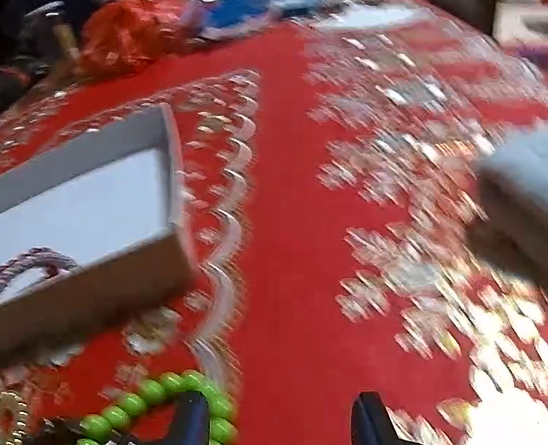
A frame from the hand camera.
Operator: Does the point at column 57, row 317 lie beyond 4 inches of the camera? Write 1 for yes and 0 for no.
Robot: 1
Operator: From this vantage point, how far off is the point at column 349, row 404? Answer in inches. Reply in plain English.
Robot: 5.9 inches, roughly.
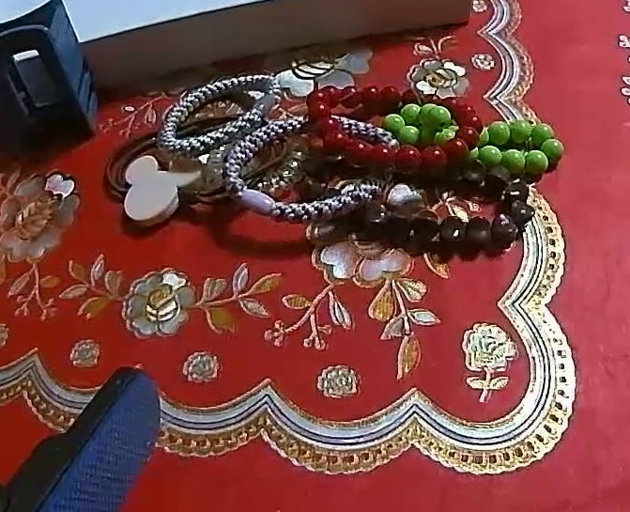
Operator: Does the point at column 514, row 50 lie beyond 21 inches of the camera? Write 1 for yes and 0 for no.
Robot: 0
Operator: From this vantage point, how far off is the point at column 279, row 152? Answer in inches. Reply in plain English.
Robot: 9.0 inches, roughly.
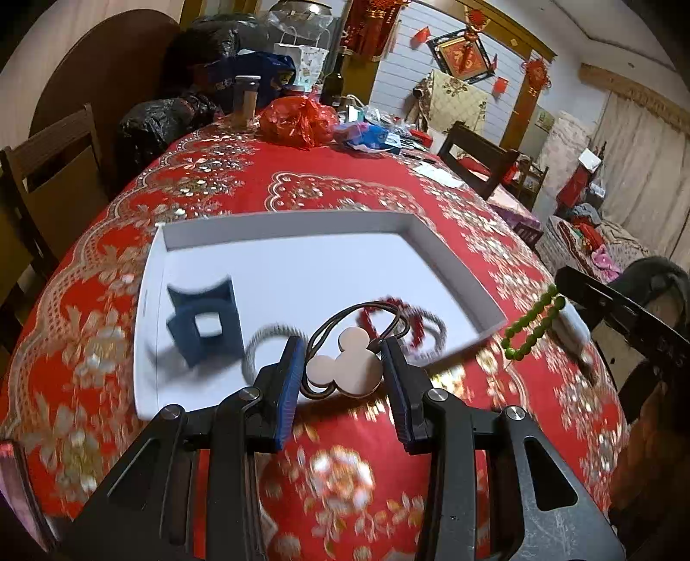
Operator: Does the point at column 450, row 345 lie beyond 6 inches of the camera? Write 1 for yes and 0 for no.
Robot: 1
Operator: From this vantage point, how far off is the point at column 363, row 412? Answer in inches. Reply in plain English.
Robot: 7.4 inches, roughly.
